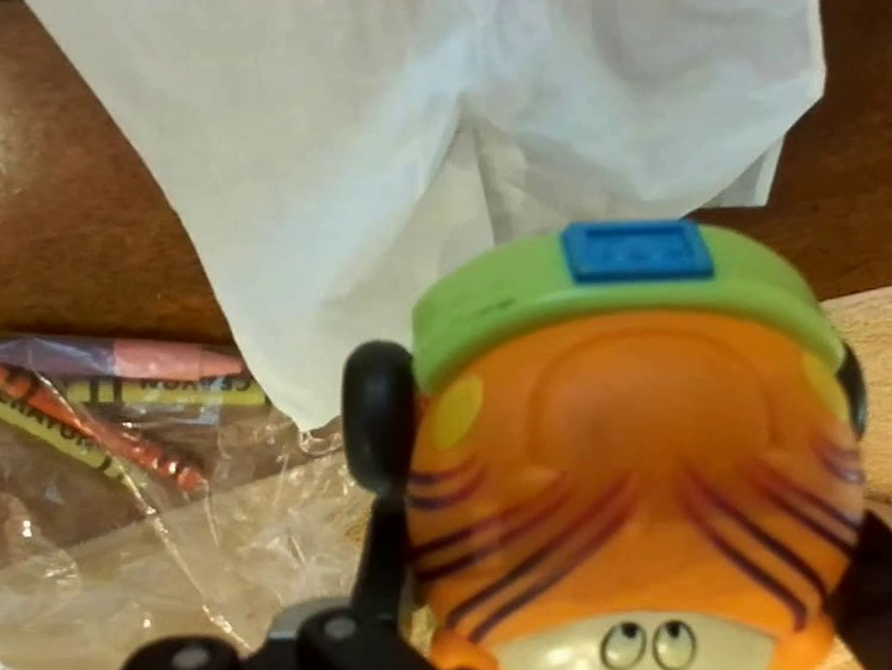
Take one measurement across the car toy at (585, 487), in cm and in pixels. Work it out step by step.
Real size ≈ 7.0 cm
Edges: (408, 495), (862, 476)
Size in pixels = √((862 - 408)² + (495 - 476)²) = 454 px
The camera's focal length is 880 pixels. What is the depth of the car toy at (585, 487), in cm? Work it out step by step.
Distance = focal length · real size / size in pixels = 880 · 7.0 / 454 = 13.6 cm
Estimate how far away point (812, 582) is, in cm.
13.0
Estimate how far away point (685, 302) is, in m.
0.14
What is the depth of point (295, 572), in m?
0.30
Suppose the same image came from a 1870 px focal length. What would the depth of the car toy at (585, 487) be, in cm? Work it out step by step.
Distance = focal length · real size / size in pixels = 1870 · 7.0 / 454 = 28.8 cm
